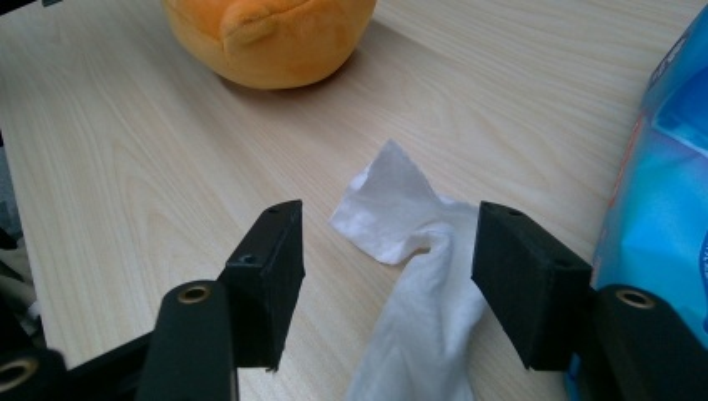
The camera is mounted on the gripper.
What's the distance to the spot at (488, 47) from the camera position? Reply in plain English.
Answer: Maybe 25.5 centimetres.
When you look at this photo, can you tell me which of the two, the spot at (433, 94) or the spot at (414, 321), is positioned farther away from the camera that took it? Reply in plain English.
Answer: The spot at (433, 94) sits farther back.
I'd like to know which is nearer the camera: the spot at (465, 129) or the spot at (20, 254). Reply in plain English.
Answer: The spot at (465, 129) is closest.
Is it the case that the spot at (194, 264) lies farther from the camera than the spot at (45, 74)?
Answer: no
Measure the straight-line distance from the spot at (194, 264) to the spot at (465, 129). Reply in plain English.
Answer: About 16.9 centimetres, straight-line.
